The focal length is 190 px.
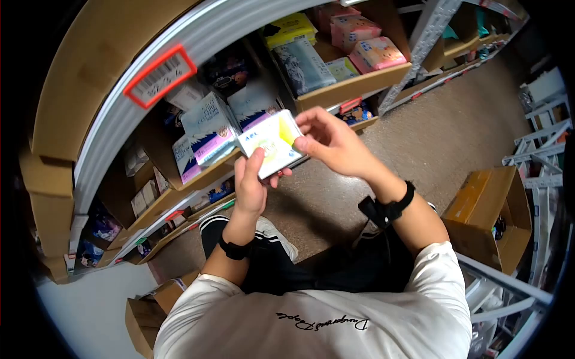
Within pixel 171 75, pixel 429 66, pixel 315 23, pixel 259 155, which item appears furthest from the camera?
pixel 315 23

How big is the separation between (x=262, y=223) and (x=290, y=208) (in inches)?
6.40

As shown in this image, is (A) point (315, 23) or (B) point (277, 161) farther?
(A) point (315, 23)

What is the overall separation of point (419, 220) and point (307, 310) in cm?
24.3

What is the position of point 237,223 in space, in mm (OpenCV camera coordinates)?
(-102, 80, 297)

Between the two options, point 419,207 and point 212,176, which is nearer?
point 419,207

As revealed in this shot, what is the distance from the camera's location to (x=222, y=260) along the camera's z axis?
31.2cm

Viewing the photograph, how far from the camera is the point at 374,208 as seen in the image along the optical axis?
32.0 centimetres

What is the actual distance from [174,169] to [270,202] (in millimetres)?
609

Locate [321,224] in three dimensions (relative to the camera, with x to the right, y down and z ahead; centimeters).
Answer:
(12.0, 23.4, 89.0)

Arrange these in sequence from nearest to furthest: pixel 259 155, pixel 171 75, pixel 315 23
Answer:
pixel 171 75 → pixel 259 155 → pixel 315 23

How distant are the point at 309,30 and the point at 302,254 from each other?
3.080 ft

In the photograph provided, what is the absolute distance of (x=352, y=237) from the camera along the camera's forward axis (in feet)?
2.781

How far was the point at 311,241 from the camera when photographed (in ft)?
2.948

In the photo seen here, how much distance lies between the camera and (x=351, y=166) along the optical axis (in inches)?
10.18

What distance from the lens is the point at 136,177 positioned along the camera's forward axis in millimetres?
489

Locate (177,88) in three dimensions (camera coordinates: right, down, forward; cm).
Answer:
(-21.4, -15.9, 25.2)

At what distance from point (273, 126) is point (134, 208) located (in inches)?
22.30

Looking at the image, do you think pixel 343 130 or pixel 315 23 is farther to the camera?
pixel 315 23

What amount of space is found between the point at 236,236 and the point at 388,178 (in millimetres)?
278

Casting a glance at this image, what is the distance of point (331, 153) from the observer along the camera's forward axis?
0.253 meters

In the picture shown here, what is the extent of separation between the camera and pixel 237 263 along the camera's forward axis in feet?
1.073

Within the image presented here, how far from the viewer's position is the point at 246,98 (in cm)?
37.5
